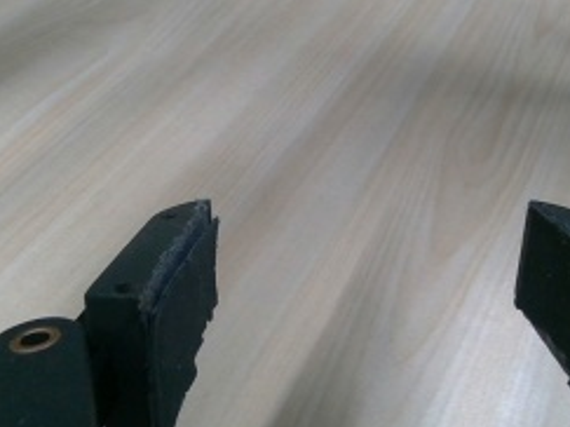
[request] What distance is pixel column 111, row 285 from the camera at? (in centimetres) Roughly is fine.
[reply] 7 cm
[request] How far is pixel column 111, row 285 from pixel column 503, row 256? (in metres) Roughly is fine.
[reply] 0.15 m
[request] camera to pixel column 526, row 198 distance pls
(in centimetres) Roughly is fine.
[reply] 20 cm
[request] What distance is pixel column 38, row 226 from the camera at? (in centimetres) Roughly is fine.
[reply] 17 cm
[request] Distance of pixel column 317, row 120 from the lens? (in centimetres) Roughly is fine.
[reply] 21 cm
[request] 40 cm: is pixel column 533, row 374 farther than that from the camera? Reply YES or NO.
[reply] NO
